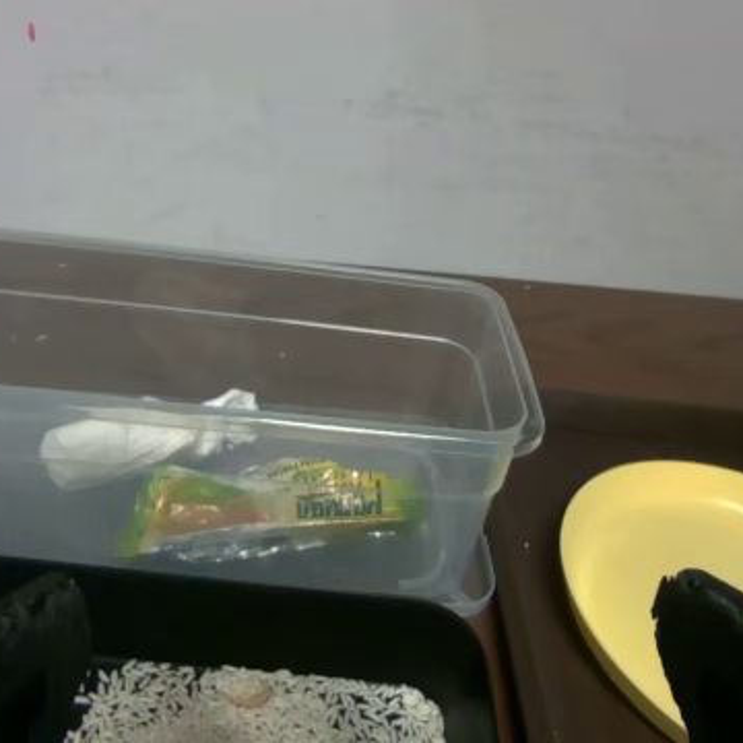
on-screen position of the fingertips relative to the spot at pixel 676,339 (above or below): below
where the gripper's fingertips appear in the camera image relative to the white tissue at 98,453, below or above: below
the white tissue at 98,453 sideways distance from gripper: left: 4.0in
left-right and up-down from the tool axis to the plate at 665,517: right: 6.2in, down: 6.1in
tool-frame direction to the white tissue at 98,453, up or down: down
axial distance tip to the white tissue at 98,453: 5.5in
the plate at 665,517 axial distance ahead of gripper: 8.6in
